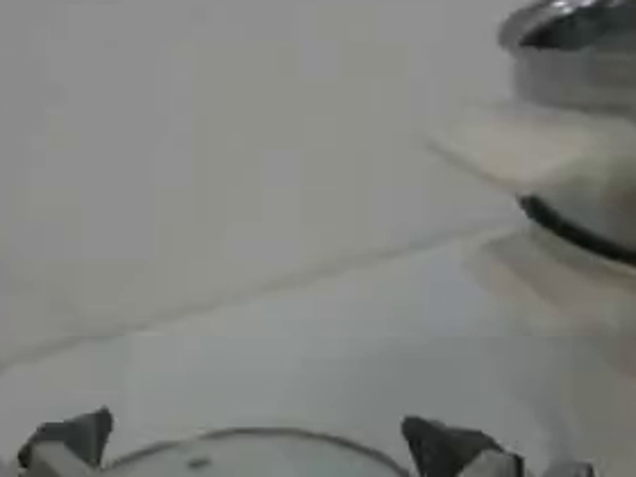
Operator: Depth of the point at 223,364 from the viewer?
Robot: Around 58 cm.
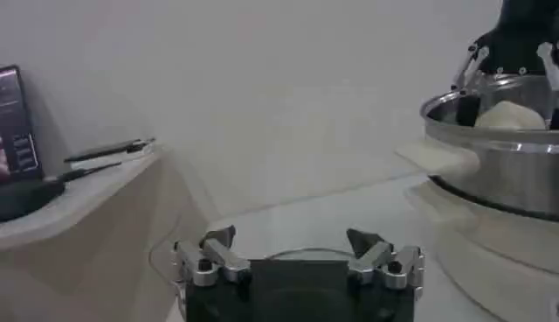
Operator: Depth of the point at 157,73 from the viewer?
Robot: Around 61 cm.
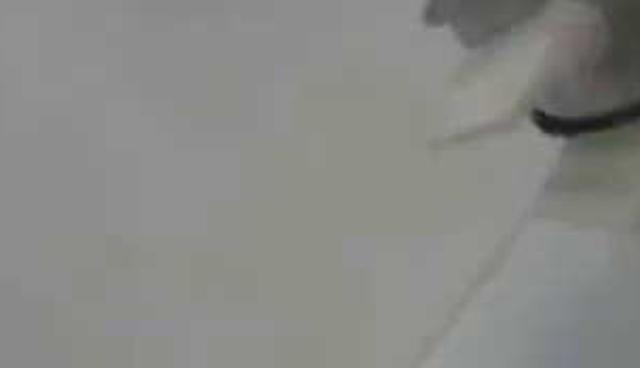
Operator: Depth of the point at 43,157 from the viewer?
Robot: Around 59 cm.
